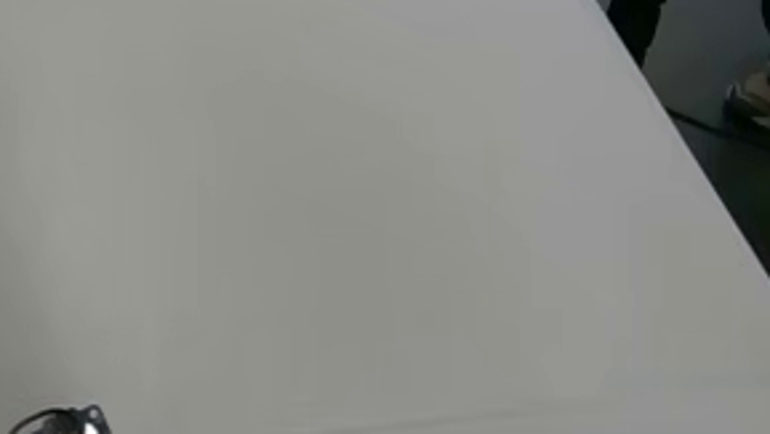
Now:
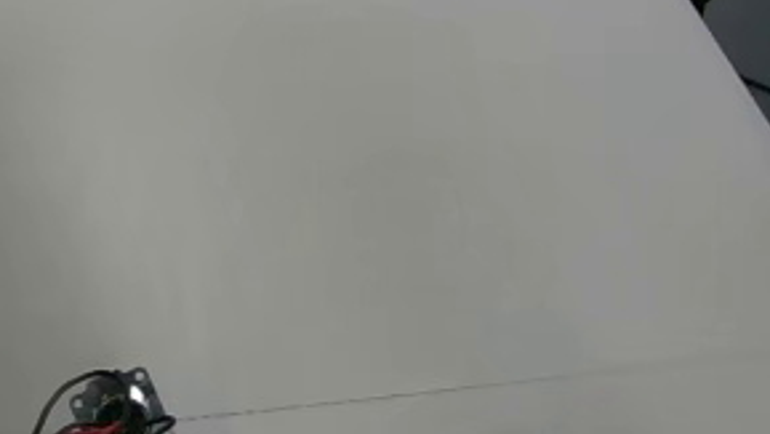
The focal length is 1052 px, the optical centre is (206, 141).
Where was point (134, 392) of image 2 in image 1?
[88, 430]
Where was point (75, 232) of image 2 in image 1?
[33, 273]
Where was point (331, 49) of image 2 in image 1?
[283, 94]
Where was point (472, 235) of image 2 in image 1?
[417, 275]
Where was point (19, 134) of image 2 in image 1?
out of view
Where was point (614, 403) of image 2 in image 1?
out of view
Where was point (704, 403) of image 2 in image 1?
out of view
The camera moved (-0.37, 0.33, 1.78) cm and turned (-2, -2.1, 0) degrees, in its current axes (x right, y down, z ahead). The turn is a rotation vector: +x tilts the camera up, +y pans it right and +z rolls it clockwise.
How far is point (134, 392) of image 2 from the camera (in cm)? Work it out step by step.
In image 1: (88, 430)
Lens distortion: small
Without the rotation = (88, 430) rotated by (2, 2.1, 0) degrees = (128, 390)
Disparity in x = 128 - 134 = -6 px, too small to triangulate
Estimated depth ≈ 39.0 cm
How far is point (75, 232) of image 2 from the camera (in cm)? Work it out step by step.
In image 1: (33, 273)
Lens distortion: small
Without the rotation = (33, 273) rotated by (2, 2.1, 0) degrees = (73, 235)
Disparity in y = 235 - 232 = 3 px, too small to triangulate
Estimated depth ≈ 53.8 cm
